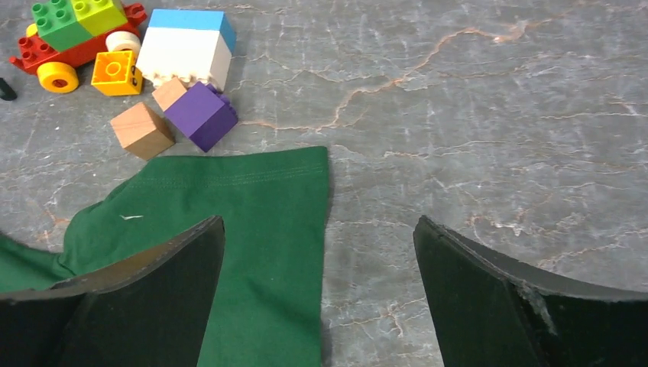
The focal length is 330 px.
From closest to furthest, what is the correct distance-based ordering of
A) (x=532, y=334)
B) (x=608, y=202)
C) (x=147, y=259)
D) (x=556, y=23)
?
1. (x=532, y=334)
2. (x=147, y=259)
3. (x=608, y=202)
4. (x=556, y=23)

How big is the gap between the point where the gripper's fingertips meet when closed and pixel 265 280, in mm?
112

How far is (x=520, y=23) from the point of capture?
289 millimetres

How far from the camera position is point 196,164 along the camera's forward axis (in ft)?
0.858

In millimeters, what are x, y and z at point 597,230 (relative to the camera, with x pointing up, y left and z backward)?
(-33, -199, -236)

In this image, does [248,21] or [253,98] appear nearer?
[253,98]

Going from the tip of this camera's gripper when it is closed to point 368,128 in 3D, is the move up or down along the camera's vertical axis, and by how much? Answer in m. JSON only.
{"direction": "up", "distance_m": 0.062}

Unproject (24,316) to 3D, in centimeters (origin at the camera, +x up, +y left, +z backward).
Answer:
(-2.0, 4.5, -4.9)

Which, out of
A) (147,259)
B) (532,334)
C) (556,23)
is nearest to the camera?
(532,334)

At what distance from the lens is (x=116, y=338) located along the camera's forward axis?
71 mm

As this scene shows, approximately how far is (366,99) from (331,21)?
8.8 cm

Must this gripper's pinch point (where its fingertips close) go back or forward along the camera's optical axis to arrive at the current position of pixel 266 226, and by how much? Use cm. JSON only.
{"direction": "forward", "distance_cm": 10.1}

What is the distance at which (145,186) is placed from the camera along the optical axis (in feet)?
0.809

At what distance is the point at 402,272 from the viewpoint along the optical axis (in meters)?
0.238

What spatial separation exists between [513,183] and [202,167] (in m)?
0.241

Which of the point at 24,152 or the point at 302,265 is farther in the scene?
the point at 24,152

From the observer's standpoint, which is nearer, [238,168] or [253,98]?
[238,168]

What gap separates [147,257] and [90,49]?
285 mm

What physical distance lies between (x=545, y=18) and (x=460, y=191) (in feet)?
0.595

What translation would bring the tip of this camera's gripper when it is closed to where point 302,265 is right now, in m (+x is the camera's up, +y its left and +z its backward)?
(-0.042, 0.013, -0.092)

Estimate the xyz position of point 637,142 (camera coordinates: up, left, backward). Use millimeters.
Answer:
(32, -242, -252)

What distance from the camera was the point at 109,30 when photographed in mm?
282

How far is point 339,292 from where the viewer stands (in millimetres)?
237

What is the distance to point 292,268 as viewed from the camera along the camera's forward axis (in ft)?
0.792

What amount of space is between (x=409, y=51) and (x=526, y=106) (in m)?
0.107

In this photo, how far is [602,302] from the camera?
50 mm
